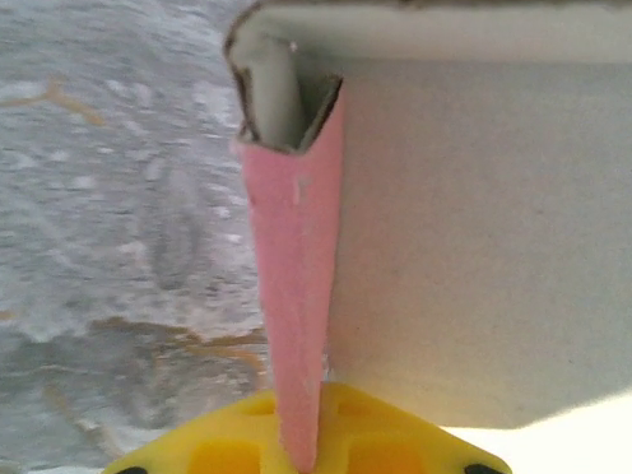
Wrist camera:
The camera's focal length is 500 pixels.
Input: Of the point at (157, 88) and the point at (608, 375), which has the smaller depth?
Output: the point at (157, 88)
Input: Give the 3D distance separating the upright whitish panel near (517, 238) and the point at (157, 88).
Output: 9.6 cm
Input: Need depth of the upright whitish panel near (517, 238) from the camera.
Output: 13.0 cm
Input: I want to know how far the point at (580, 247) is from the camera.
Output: 13.1 cm
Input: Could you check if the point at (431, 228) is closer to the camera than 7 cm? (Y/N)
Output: N
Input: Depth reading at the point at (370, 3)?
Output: 12.3 cm
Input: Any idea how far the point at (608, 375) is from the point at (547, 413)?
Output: 1.9 cm
